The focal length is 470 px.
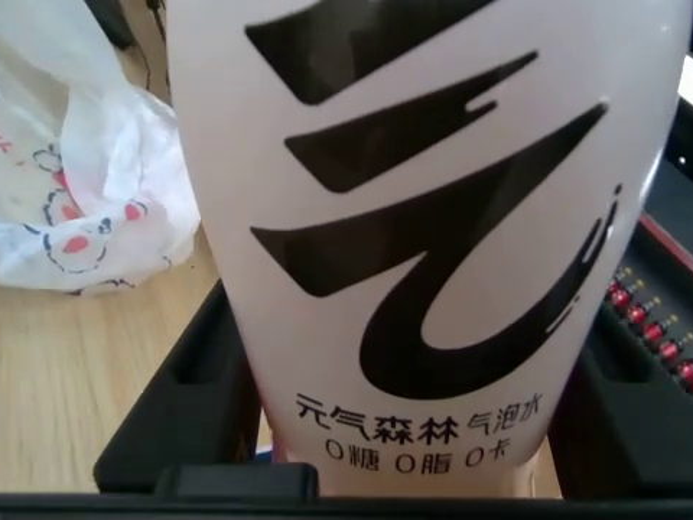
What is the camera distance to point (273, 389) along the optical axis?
0.08 metres

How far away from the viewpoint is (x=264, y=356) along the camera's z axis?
7.6 cm

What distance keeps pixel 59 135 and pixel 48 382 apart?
0.706 feet

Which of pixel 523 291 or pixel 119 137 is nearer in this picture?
pixel 523 291

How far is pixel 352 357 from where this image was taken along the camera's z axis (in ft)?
0.22

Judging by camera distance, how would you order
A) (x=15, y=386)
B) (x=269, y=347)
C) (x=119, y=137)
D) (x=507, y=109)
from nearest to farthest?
(x=507, y=109) < (x=269, y=347) < (x=15, y=386) < (x=119, y=137)

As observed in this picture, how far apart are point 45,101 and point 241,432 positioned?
0.38m

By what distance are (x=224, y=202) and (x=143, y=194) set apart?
309 mm

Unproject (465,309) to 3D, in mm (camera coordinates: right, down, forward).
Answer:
(16, 7, 61)

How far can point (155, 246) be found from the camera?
0.29 meters

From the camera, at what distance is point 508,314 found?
0.204 feet

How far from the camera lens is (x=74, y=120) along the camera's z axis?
360mm

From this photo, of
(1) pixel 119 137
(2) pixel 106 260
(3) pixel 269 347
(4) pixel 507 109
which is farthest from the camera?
(1) pixel 119 137

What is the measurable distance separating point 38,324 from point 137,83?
1.437 ft

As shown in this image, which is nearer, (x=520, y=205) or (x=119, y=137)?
(x=520, y=205)

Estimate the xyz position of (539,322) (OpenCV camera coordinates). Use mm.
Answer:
(27, 9, 64)

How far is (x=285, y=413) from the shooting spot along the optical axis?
82 millimetres

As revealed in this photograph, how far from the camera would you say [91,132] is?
14.12 inches

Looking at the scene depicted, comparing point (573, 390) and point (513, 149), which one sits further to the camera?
point (573, 390)

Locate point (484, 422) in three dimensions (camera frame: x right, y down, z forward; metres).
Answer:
(0.022, 0.026, 0.073)

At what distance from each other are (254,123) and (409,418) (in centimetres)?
4.8

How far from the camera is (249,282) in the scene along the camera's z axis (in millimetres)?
66

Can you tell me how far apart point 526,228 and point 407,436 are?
3.8 cm
